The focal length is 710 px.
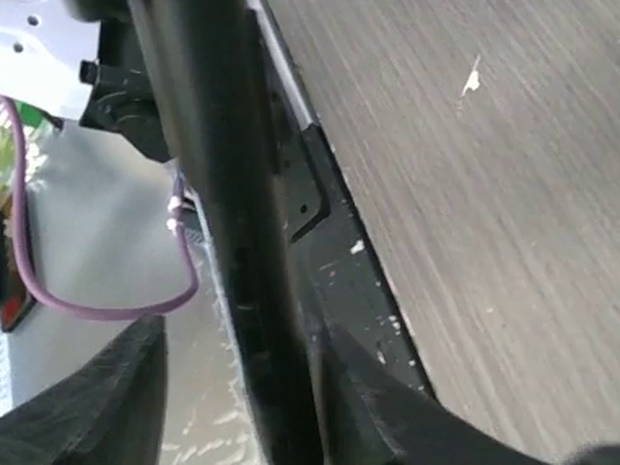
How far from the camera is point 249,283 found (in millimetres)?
99

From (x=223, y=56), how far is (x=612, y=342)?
0.938ft

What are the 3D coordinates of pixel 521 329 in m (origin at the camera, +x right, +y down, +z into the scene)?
(0.102, 0.047, 0.349)

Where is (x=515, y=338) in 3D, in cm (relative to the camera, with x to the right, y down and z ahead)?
(9.9, 5.2, 35.0)

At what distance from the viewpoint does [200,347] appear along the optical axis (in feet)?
1.684

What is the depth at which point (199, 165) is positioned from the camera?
88 mm

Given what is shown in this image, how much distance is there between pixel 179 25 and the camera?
76mm

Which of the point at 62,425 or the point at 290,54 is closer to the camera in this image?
the point at 62,425

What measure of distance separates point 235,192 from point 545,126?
30.8cm

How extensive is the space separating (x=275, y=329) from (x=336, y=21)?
16.65 inches

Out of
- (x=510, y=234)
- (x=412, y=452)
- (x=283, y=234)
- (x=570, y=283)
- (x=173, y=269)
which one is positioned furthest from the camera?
(x=173, y=269)

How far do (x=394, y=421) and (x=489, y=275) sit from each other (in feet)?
0.960

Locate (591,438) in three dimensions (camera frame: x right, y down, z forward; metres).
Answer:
(0.122, 0.090, 0.315)

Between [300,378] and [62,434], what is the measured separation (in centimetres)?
4.4

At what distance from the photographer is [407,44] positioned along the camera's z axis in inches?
17.43

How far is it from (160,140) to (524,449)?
26.8cm

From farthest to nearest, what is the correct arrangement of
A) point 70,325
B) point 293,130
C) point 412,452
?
point 70,325
point 293,130
point 412,452

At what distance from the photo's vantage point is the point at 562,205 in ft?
1.147

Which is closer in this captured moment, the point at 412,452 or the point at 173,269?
the point at 412,452

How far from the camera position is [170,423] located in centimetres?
51.6

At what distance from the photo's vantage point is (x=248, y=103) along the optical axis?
0.085 meters

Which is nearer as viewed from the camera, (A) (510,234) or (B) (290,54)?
(A) (510,234)

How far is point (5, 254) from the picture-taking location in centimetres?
81.1
